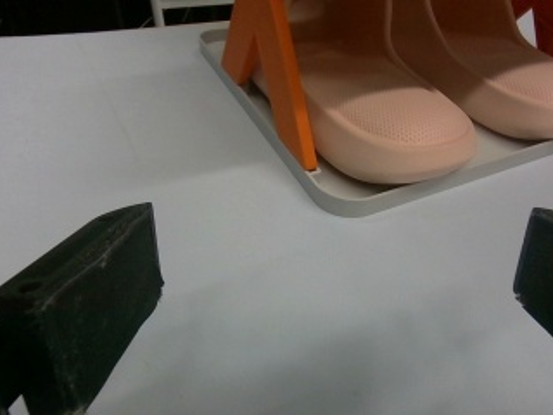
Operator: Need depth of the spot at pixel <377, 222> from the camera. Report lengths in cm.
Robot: 18.9 centimetres
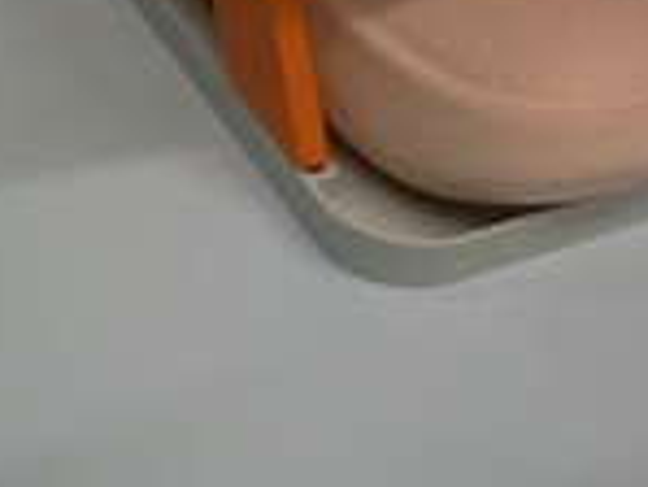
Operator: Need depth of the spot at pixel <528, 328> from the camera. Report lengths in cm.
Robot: 19.2 centimetres
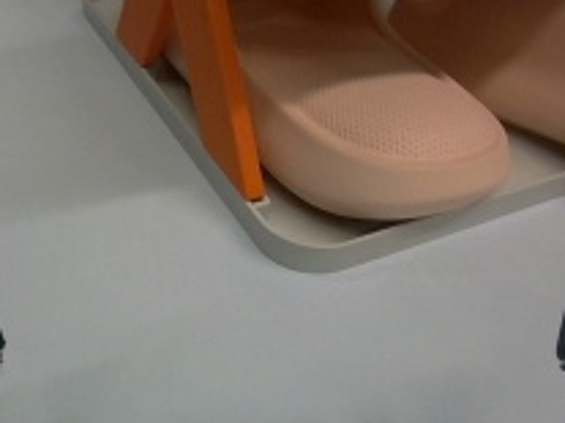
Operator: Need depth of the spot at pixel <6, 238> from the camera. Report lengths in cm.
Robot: 19.3 centimetres
